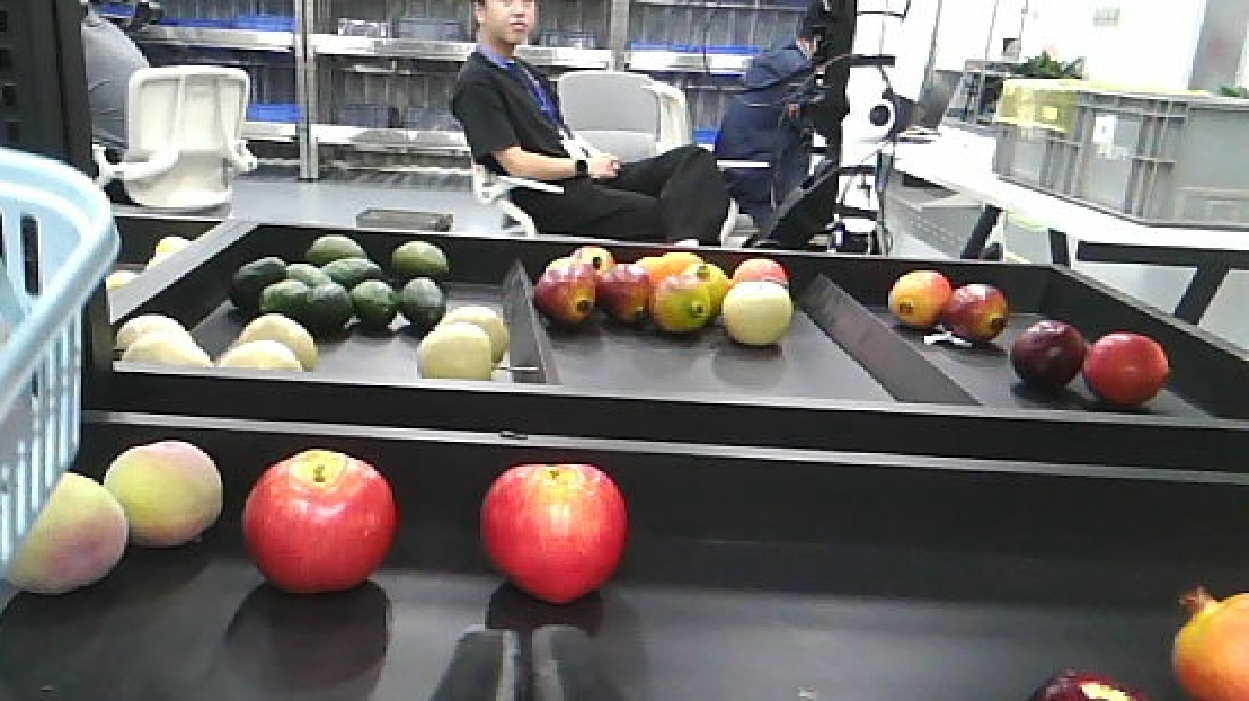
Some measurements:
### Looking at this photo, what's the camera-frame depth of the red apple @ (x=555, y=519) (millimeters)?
711 millimeters.

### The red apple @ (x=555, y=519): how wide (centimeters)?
9.4 centimeters.

